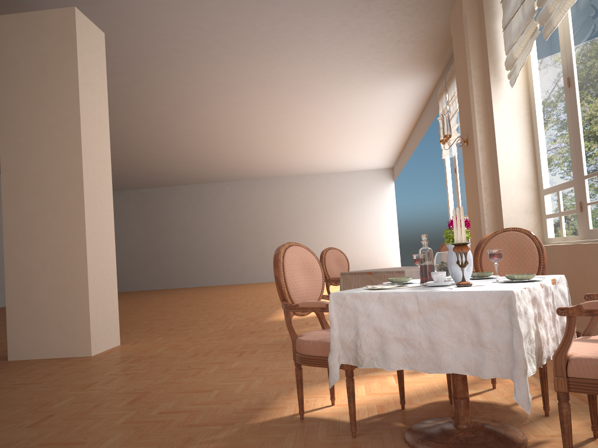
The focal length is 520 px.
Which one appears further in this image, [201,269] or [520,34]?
[201,269]

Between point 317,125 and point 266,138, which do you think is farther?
point 266,138

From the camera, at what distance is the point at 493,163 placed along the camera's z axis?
5100 mm

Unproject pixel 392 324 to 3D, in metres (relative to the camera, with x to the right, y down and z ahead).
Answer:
(0.37, 0.37, 2.06)

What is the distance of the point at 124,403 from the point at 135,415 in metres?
0.32

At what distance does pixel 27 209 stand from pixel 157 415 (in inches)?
132

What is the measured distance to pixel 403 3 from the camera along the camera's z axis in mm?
6629

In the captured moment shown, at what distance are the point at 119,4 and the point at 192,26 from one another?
101 centimetres

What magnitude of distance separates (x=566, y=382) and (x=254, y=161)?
15058mm

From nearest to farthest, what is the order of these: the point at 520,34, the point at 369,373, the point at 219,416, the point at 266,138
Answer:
the point at 219,416, the point at 369,373, the point at 520,34, the point at 266,138

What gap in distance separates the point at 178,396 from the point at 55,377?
1.52 metres

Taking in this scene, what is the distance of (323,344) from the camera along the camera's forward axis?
2.47 metres

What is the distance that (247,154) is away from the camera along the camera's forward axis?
1527 cm

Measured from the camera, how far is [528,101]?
4969 millimetres

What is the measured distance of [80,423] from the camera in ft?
9.48

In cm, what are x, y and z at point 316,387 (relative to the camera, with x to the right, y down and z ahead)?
(11, 101, 333)

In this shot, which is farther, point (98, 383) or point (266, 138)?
point (266, 138)

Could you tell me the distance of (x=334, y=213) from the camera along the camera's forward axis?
64.6ft

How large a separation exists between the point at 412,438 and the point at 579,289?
90.5 inches

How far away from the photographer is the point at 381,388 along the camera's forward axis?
3203 mm

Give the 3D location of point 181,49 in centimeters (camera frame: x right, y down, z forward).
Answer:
(-171, -265, 756)

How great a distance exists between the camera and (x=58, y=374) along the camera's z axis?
14.3 ft

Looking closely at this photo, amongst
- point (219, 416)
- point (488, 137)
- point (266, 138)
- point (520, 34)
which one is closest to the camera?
point (219, 416)
